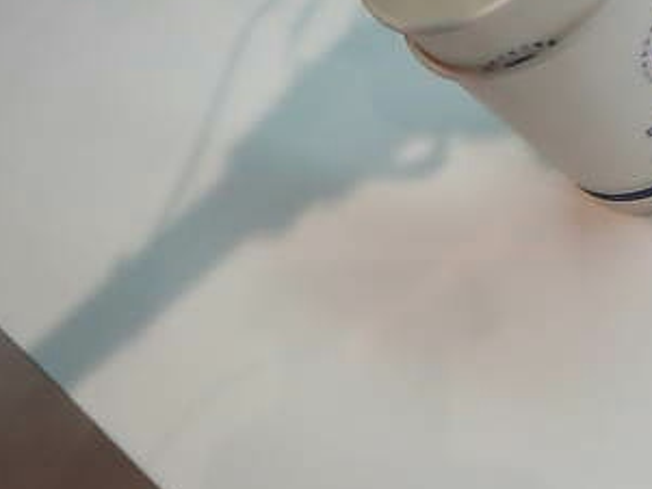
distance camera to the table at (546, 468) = 10.7 inches.
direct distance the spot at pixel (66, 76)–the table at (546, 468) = 16.2 inches.
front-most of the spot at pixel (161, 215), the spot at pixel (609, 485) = The spot at pixel (609, 485).
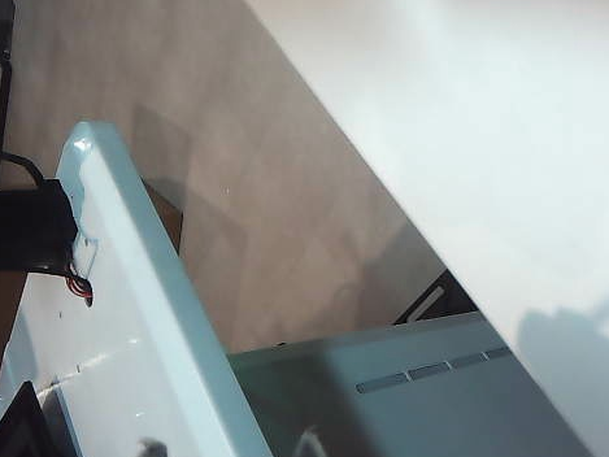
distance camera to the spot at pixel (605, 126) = 5.5 inches.
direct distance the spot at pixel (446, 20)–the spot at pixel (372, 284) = 42.9 inches.
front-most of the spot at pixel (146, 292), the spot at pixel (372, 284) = The spot at pixel (146, 292).
